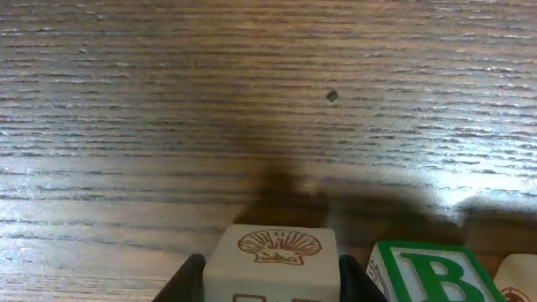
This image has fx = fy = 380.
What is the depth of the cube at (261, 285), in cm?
8.2
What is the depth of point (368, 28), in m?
0.087
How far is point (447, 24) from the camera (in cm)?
8.7
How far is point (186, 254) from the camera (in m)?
0.116
